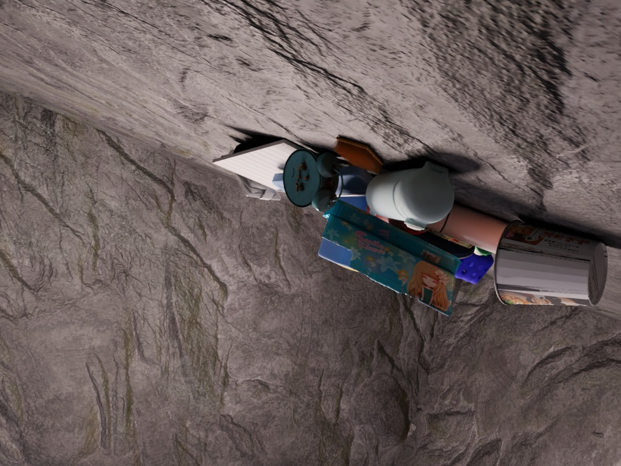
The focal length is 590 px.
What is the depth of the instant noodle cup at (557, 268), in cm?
81.9
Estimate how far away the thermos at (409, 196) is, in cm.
75.2
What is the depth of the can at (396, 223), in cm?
102.5
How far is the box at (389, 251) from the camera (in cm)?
92.6
